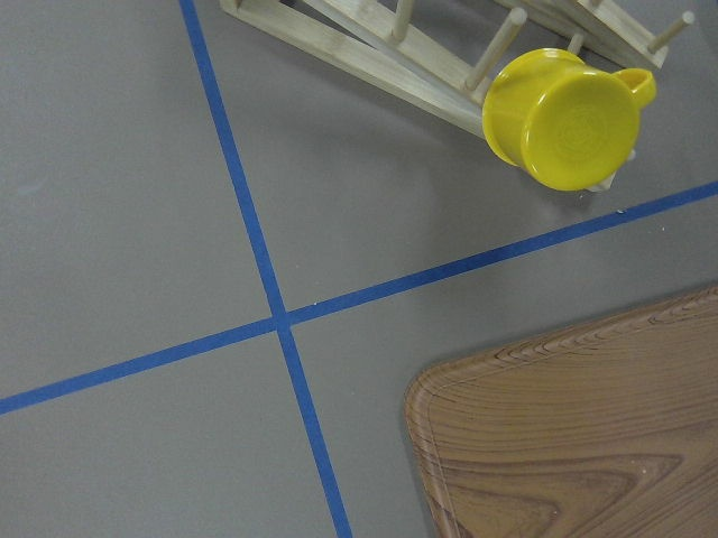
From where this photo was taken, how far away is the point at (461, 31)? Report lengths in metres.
0.389 m

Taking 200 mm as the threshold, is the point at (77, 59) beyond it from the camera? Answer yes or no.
Yes

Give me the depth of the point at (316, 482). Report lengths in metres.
0.365 m

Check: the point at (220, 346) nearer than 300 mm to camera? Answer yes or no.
No

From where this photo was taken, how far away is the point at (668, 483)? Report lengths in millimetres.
364 mm

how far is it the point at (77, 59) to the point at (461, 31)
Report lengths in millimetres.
280 mm

